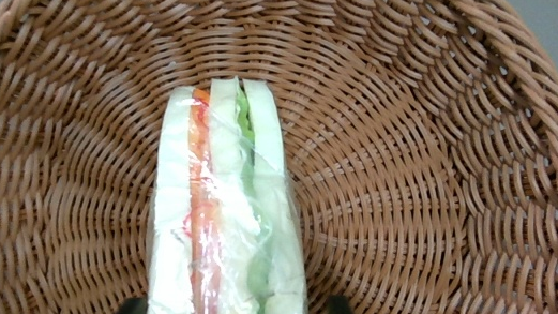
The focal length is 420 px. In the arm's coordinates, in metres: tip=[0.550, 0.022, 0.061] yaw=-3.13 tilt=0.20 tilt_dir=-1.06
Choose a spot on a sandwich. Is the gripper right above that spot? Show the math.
Sandwich: pixel (223, 249)
Where the gripper would land: (232, 291)
Offset right in the image: about 0.003 m
Offset up in the image: about 0.024 m
Image right, in the arm's axes = (cos(yaw), sin(yaw)) = (cos(-3.13), sin(-3.13)) = (-1.000, -0.012)
Image up, in the arm's axes = (-sin(yaw), cos(yaw)) = (0.012, -1.000)
Move = offset right * image right + offset up * image up = 0.003 * (-1.000, -0.012) + 0.024 * (0.012, -1.000) = (-0.003, -0.024) m
New position = tip + move = (0.550, 0.022) + (-0.003, -0.024) = (0.547, -0.002) m
Length of the move = sqrt((-0.003)^2 + (-0.024)^2) = 0.024 m
Lined up (within 0.02 m)? 0.024 >= 0.02, so no
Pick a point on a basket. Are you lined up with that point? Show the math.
Basket: pixel (432, 163)
Where the gripper would land: (232, 291)
Offset right in the image: about 0.093 m
Offset up in the image: about 0.049 m
Image right, in the arm's axes = (cos(yaw), sin(yaw)) = (cos(-3.13), sin(-3.13)) = (-1.000, -0.012)
Image up, in the arm's axes = (-sin(yaw), cos(yaw)) = (0.012, -1.000)
Move = offset right * image right + offset up * image up = 0.093 * (-1.000, -0.012) + 0.049 * (0.012, -1.000) = (-0.092, -0.050) m
New position = tip + move = (0.550, 0.022) + (-0.092, -0.050) = (0.458, -0.028) m
Length of the move = sqrt((-0.092)^2 + (-0.050)^2) = 0.105 m
Lined up (within 0.02 m)? 0.105 >= 0.02, so no
